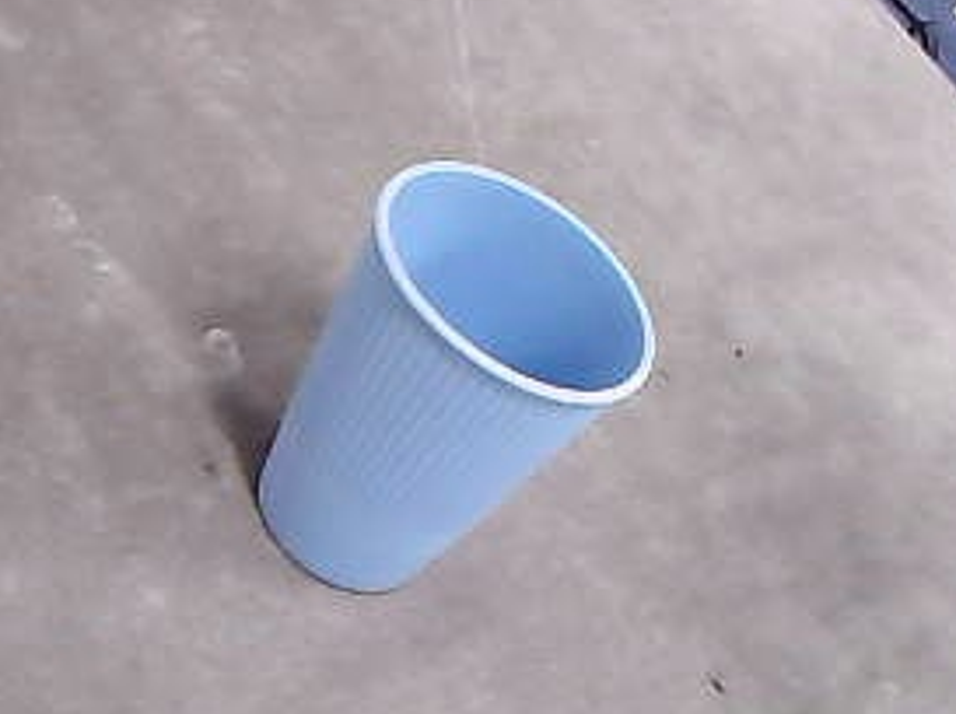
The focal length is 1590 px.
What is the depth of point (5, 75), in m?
0.52
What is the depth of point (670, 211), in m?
0.69
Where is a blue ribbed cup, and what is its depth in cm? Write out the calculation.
Position in the image: (369, 470)
Edges: (260, 498), (582, 228)
Apparent size = √((582 − 260)² + (498 − 228)²) = 420 px
Actual size ≈ 11.8 cm
Distance from the camera = focal length × actual size / apparent size = 1590 × 11.8 / 420 = 44.7 cm
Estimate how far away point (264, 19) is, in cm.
61.9
